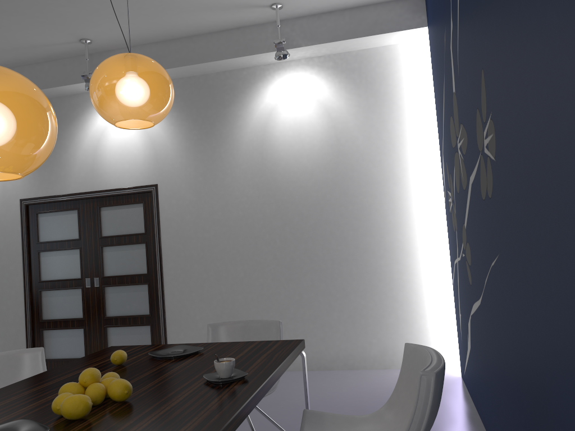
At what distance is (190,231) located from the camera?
17.6 feet

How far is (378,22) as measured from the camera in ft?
15.5

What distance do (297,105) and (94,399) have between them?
3.99 meters

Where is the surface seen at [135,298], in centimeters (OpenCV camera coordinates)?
(-168, 92, 551)

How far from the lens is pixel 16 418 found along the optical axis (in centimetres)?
162

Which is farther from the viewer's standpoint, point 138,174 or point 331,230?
point 138,174

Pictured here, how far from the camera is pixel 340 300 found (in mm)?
4986

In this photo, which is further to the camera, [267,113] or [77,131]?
[77,131]

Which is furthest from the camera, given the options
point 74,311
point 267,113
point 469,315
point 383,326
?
point 74,311

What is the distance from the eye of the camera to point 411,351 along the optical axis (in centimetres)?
217

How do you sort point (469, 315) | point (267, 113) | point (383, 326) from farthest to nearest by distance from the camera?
point (267, 113) > point (383, 326) > point (469, 315)

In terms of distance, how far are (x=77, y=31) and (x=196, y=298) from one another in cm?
292

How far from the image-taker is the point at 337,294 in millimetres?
4995

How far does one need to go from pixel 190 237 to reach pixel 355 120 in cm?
213

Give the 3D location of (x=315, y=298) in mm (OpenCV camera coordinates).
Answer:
(287, 844, 5043)

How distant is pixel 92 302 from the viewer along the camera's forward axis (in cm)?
561

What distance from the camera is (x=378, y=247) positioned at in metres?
4.93

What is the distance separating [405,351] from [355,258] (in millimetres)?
2760

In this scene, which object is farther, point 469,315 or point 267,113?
point 267,113

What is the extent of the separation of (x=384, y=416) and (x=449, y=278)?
9.34ft

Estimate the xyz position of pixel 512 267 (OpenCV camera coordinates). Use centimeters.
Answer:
(91, 21, 201)

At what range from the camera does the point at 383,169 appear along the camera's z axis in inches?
195

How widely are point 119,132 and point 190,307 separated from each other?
2.12m
